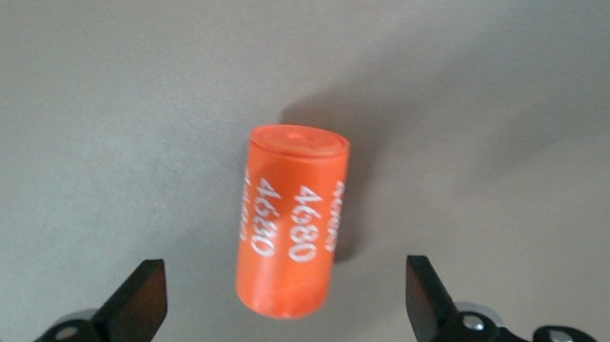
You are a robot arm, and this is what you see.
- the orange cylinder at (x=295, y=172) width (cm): 4
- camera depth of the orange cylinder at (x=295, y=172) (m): 0.17
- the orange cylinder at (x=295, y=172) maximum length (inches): 3
